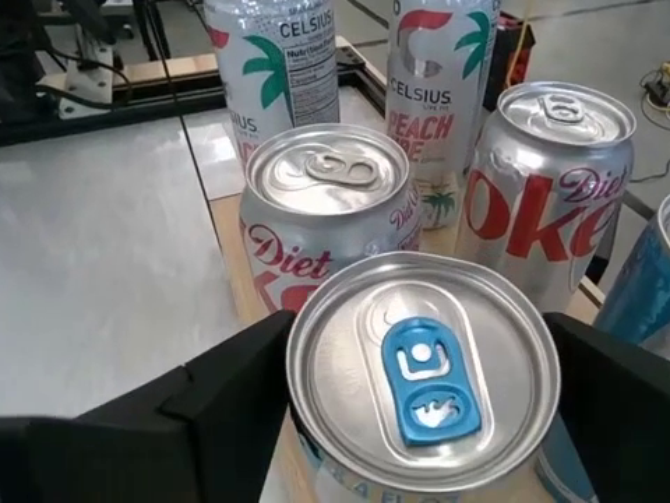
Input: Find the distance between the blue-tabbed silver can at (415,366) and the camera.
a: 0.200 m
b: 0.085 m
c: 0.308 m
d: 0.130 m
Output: b
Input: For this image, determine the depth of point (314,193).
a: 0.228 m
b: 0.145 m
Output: b
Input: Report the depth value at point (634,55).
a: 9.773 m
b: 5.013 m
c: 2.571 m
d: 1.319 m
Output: c
